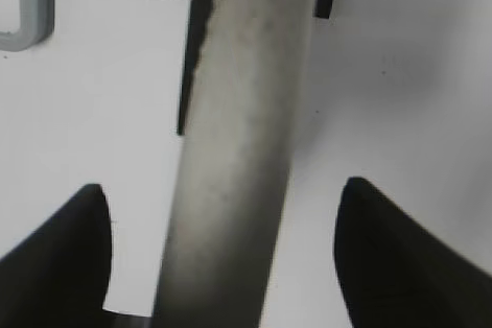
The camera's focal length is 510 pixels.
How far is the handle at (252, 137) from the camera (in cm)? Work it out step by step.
True size ≈ 1.7 cm
Edges: (185, 125), (291, 144)
Apparent size = sqrt((291 - 185)^2 + (144 - 125)^2) = 108 px
Depth = focal length * true size / apparent size = 510 * 1.7 / 108 = 8.0 cm
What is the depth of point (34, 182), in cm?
25.2
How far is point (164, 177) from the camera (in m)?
0.249
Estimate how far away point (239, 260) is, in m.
0.084
